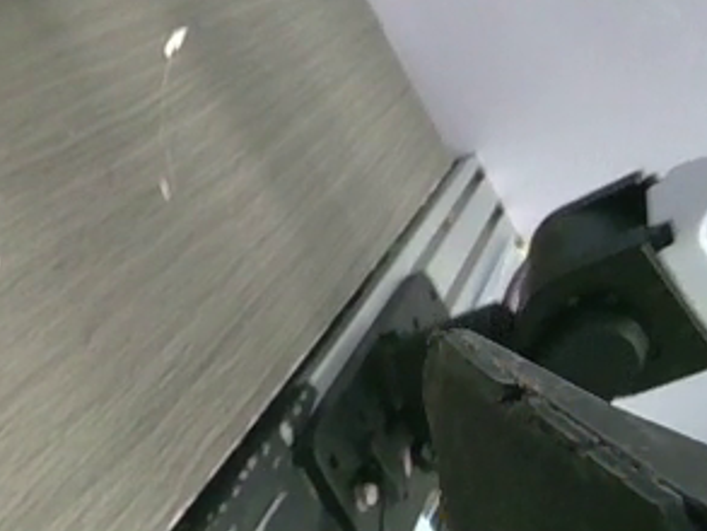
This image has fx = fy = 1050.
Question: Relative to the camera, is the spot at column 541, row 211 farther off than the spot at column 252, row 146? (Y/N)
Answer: Y

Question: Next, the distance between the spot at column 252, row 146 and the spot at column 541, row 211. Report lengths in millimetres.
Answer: Around 343 mm

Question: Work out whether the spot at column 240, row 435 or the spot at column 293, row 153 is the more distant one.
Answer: The spot at column 293, row 153

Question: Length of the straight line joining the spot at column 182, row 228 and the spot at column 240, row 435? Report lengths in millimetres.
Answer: Around 87 mm

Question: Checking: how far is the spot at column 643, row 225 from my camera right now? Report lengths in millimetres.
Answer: Around 453 mm

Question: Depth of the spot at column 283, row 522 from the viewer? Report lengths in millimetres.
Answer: Around 408 mm

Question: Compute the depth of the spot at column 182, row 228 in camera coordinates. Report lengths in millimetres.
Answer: Around 423 mm

